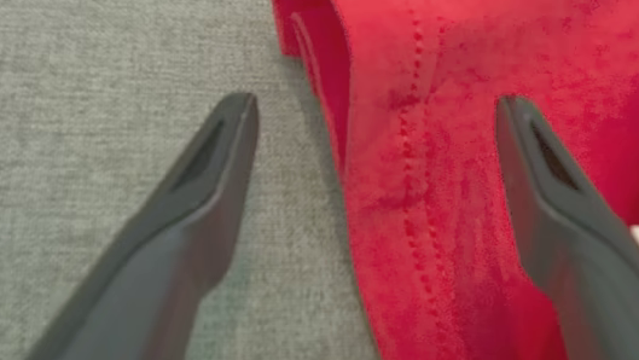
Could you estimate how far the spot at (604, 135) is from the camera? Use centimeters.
I'd say 12.5 centimeters.
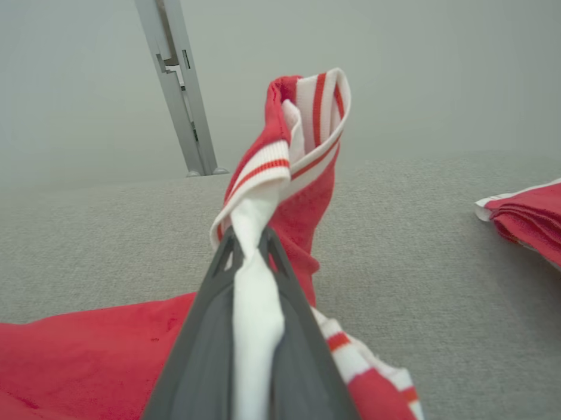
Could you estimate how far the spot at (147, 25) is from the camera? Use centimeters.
I'd say 51.7 centimeters.
